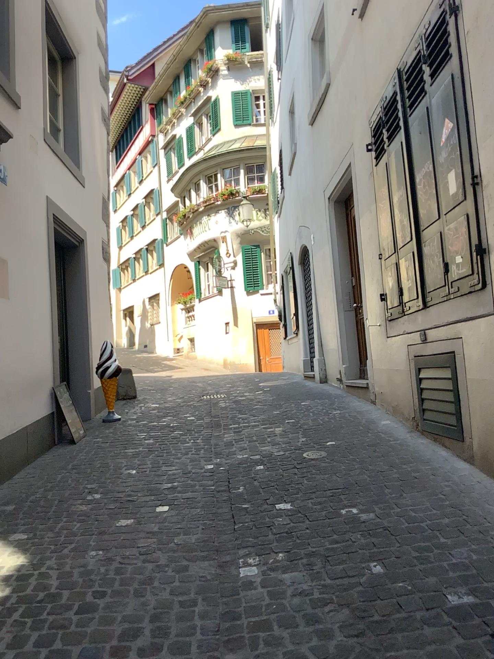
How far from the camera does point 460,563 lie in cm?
245

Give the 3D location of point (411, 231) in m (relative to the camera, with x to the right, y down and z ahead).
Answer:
(1.35, -0.79, 4.54)

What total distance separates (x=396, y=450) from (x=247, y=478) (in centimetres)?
120

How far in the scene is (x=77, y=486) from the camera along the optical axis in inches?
155

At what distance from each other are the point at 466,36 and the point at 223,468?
3.31 m

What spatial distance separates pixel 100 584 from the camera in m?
2.52

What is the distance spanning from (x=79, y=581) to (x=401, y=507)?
5.82 ft

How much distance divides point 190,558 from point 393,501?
125 centimetres

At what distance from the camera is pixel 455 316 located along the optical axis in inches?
148

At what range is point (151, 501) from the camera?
3.56 m

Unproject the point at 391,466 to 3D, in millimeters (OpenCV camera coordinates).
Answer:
(1014, 980, 3885)

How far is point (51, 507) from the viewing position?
3.55m

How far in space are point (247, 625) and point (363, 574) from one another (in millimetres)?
601

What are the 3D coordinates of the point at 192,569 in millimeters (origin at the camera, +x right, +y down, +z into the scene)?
(-264, 1159, 2635)

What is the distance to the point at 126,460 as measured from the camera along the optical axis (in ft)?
14.9

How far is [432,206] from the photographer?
406cm

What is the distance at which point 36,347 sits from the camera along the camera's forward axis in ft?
16.3

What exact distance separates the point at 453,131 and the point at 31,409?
13.1ft
